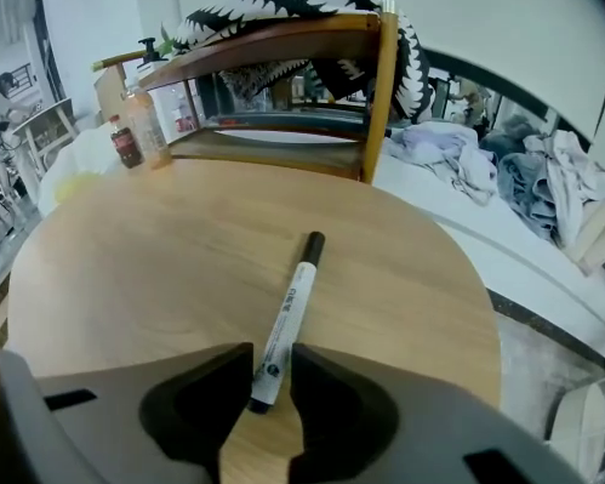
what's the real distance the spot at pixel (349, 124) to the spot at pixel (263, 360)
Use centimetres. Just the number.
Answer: 87.4
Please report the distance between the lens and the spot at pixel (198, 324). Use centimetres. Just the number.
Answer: 11.8
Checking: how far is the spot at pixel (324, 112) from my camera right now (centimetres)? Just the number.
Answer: 87.3
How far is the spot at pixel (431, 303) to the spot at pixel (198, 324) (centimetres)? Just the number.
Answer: 19.4
